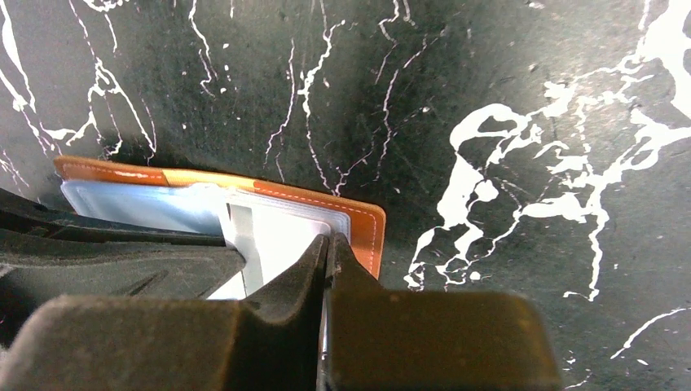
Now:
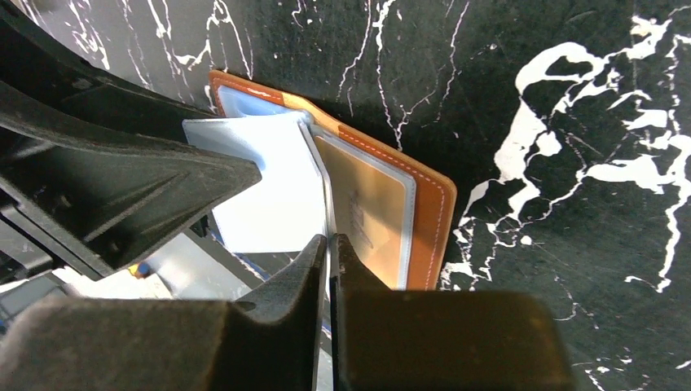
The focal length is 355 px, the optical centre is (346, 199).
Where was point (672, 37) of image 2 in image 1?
[577, 99]
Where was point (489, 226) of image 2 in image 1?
[438, 268]
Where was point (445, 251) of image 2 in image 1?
hidden
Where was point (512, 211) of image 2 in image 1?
[458, 252]
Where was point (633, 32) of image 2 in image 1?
[546, 95]
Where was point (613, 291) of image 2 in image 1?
[555, 306]
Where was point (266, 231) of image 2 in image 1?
hidden
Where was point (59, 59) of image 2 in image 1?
moved
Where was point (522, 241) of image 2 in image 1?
[471, 277]
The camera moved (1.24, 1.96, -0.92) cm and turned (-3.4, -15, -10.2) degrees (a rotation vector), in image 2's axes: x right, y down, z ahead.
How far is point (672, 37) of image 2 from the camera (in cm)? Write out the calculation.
Match in image 1: (577, 99)
Lens distortion: small
With the camera's turn undone = (577, 99) rotated by (3.4, 15, 10.2) degrees = (770, 111)
Disparity in x = 770 - 672 = 98 px
Pixels from centre = 770 - 346 = 424 px
Depth = (focal length * move right - pixels from centre * move ahead) / disparity = (355 * 1.24 - 424 * (-0.92)) / 98 = (440.2 - (-390.08)) / 98 = 830.28 / 98 = 8.5 cm
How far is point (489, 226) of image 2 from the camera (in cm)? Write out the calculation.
Match in image 1: (438, 268)
Lens distortion: small
With the camera's turn undone = (438, 268) rotated by (3.4, 15, 10.2) degrees = (531, 278)
Disparity in y = 278 - 226 = 52 px
Pixels from centre = 278 - 199 = 79 px
Depth = (focal length * move down - pixels from centre * move ahead) / disparity = (355 * 1.96 - 79 * (-0.92)) / 52 = (695.8 - (-72.68)) / 52 = 768.48 / 52 = 14.8 cm
